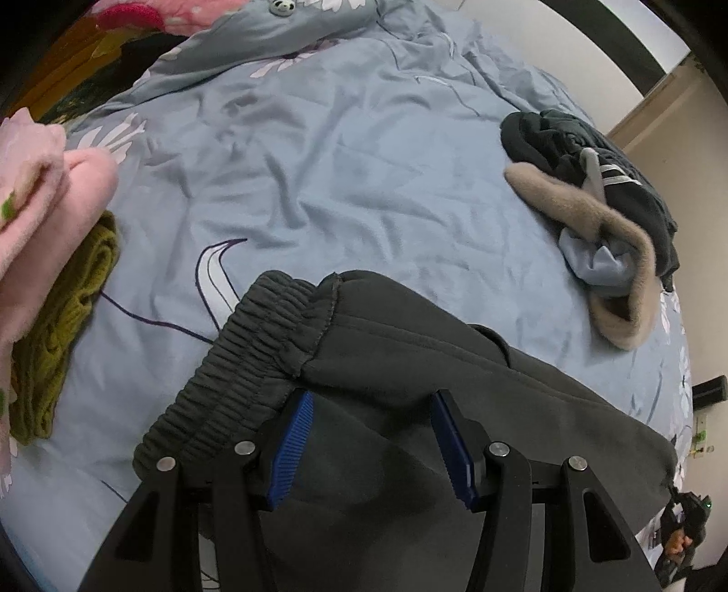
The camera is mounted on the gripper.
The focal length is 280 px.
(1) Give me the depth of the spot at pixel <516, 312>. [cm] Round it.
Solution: 22 cm
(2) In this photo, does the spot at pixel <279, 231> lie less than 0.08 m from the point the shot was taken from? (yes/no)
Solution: No
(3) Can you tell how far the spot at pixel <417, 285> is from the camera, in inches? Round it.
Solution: 8 in
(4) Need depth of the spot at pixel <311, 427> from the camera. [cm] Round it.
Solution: 11 cm
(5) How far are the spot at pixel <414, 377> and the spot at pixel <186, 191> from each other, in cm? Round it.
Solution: 22 cm
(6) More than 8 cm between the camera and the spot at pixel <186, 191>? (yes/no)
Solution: Yes
